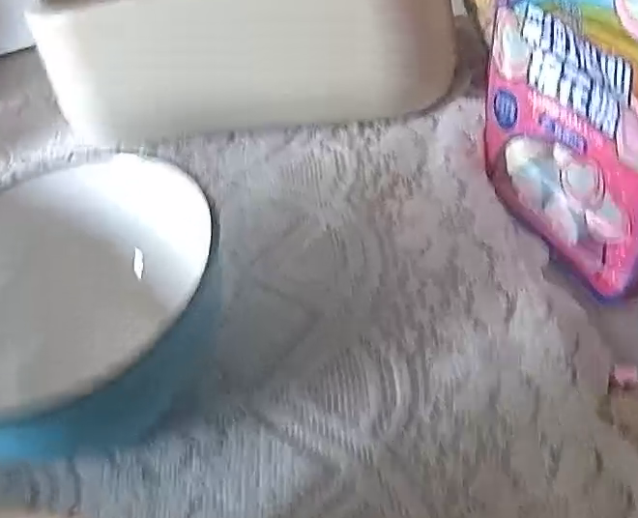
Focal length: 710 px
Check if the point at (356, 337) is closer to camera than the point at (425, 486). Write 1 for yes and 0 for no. 0
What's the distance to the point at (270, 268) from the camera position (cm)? 34.2 centimetres
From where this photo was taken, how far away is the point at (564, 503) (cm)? 23.7 centimetres
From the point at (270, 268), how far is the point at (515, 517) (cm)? 16.4 centimetres
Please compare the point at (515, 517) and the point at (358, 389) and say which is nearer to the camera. The point at (515, 517)
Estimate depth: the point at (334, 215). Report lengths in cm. 36.2 centimetres
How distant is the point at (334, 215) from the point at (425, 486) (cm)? 15.4 centimetres
